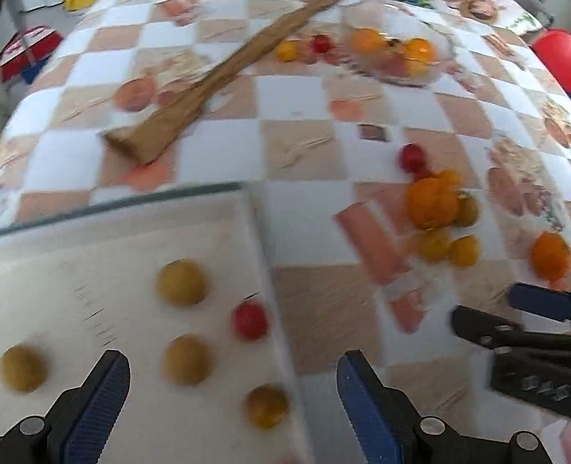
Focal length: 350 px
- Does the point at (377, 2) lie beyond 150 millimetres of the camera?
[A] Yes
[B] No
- [A] Yes
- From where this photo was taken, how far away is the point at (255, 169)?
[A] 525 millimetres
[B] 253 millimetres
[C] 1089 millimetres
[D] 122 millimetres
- [B] 253 millimetres
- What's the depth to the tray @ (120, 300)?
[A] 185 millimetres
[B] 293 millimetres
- [A] 185 millimetres
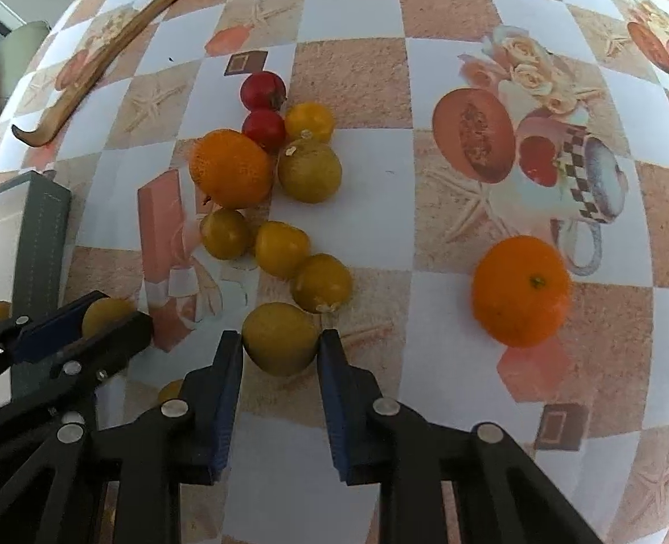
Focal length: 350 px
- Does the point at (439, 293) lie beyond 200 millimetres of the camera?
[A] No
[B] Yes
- [A] No
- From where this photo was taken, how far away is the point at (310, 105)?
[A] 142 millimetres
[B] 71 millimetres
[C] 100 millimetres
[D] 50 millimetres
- [A] 142 millimetres
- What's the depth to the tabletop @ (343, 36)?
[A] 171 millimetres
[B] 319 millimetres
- [A] 171 millimetres
